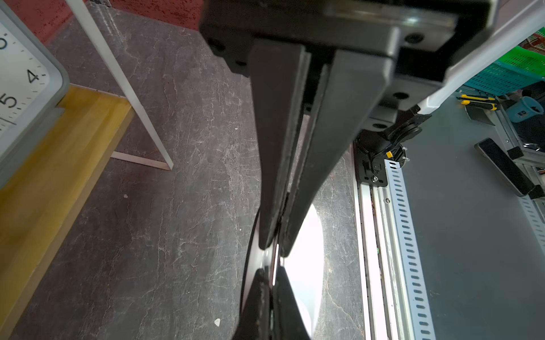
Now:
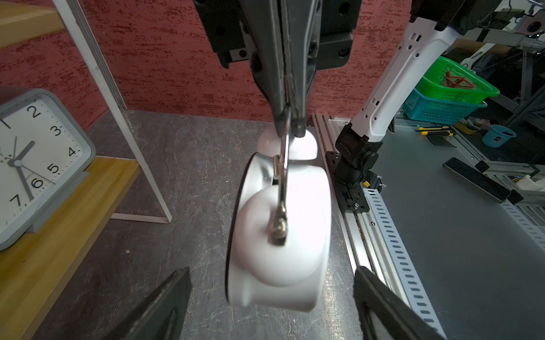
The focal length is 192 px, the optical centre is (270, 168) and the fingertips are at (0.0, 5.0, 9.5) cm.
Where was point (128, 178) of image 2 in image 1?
[120, 123]
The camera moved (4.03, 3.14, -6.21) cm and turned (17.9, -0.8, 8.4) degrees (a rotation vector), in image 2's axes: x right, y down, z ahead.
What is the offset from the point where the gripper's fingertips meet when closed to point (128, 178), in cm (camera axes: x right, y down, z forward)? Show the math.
Same point in image 1: (120, 123)
Lens distortion: small, but non-square pixels can throw off triangulation
Depth by eye ≈ 26.7 cm
Right of the camera = (x - centre x) * depth / focal length = (128 - 270) * 26.7 / 192 = -19.7 cm
Down from the camera = (y - centre y) * depth / focal length = (178 - 168) * 26.7 / 192 = 1.4 cm
From the fingertips = (right, down, depth) - fingertips = (-19.7, 1.4, 26.7) - (0.0, 5.0, 9.5) = (-19.7, -3.6, 17.2) cm
Between the fingers? no
